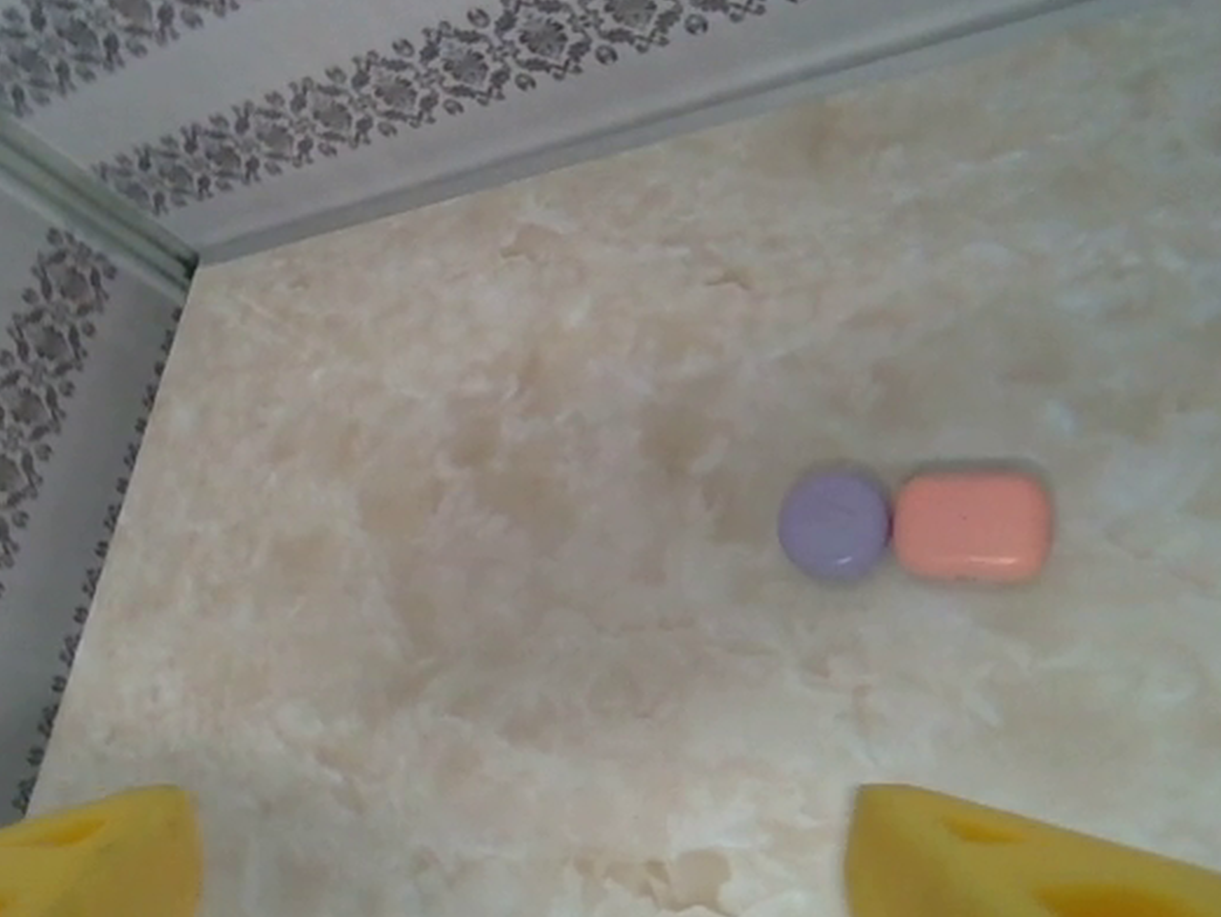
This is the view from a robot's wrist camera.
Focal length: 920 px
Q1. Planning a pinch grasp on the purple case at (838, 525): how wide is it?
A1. 4.7 cm

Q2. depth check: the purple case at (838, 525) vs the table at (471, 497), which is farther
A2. the table

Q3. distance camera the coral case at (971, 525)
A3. 37.7 cm

